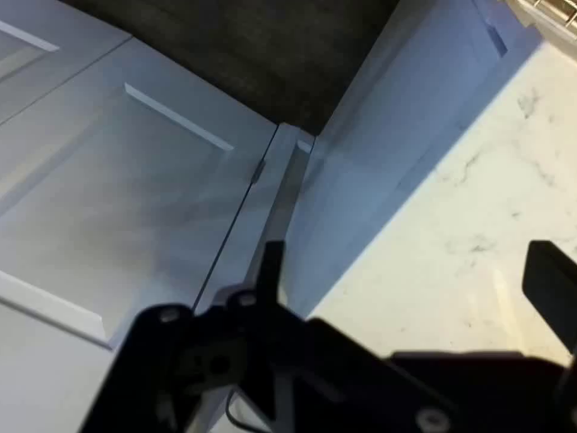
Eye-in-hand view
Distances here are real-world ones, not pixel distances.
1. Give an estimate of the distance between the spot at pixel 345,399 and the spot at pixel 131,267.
76.7 cm
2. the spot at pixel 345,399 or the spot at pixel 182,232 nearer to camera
the spot at pixel 345,399
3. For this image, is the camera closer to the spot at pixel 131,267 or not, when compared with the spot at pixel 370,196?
nope
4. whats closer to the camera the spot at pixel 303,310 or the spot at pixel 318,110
the spot at pixel 303,310
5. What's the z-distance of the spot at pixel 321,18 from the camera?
110.0 cm
